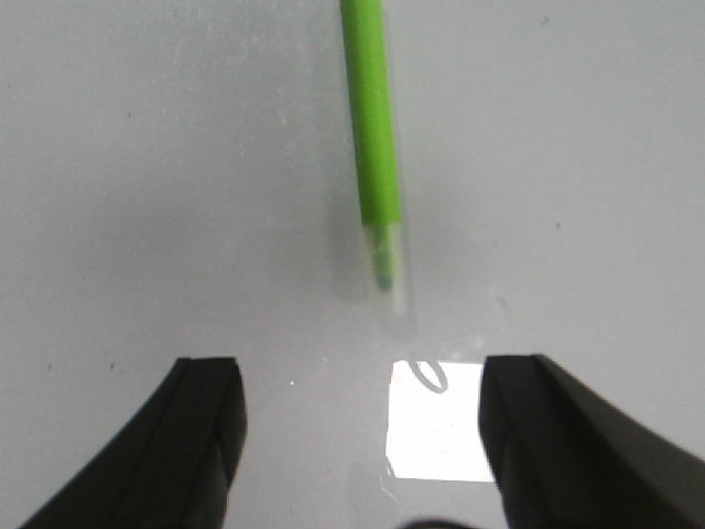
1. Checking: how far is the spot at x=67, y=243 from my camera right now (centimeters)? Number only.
22.5
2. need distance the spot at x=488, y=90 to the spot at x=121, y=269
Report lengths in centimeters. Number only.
16.7
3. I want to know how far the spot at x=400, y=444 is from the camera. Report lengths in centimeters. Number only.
22.4
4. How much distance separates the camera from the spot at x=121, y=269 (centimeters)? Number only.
22.4
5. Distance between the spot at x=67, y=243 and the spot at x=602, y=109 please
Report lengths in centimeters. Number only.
22.5
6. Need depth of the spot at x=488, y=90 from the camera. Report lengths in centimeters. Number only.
22.3
